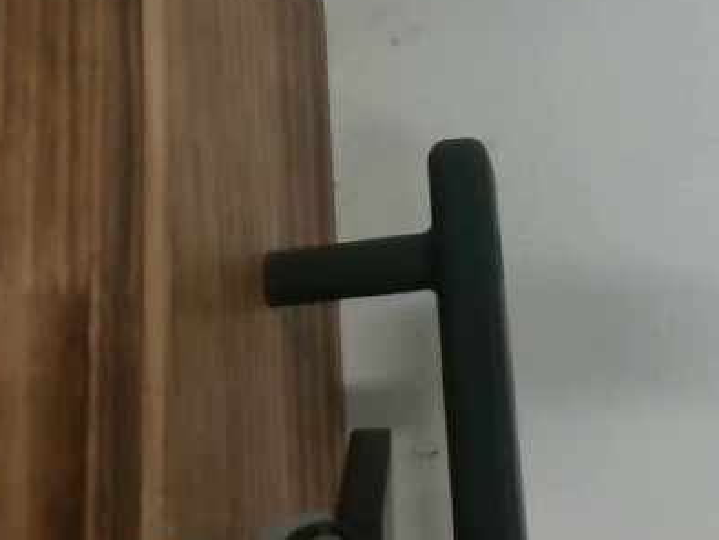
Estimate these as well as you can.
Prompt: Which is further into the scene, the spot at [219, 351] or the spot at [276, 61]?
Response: The spot at [276, 61]

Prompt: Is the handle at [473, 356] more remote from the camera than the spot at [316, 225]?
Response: No

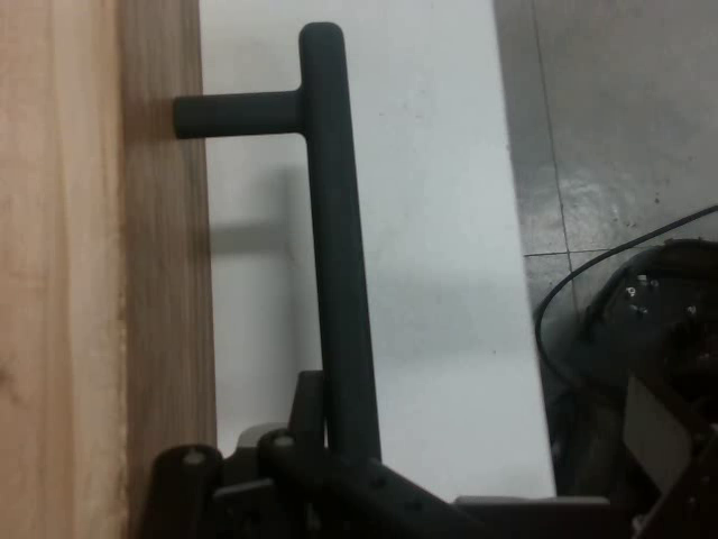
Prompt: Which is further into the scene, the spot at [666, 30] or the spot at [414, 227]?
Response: The spot at [666, 30]

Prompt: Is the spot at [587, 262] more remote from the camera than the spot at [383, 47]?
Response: Yes

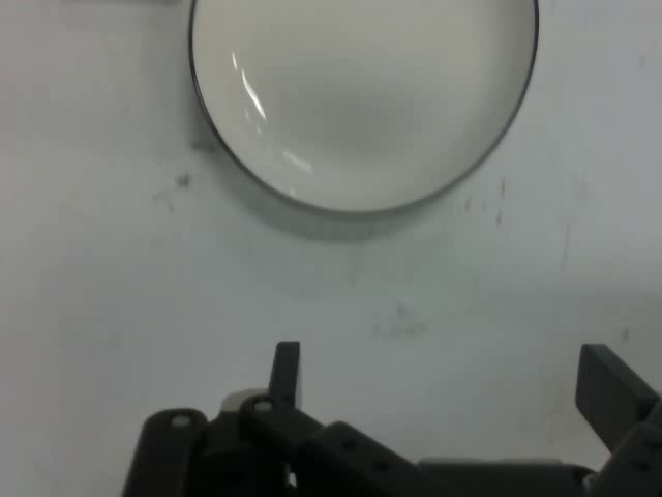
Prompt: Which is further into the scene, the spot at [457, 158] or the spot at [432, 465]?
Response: The spot at [457, 158]

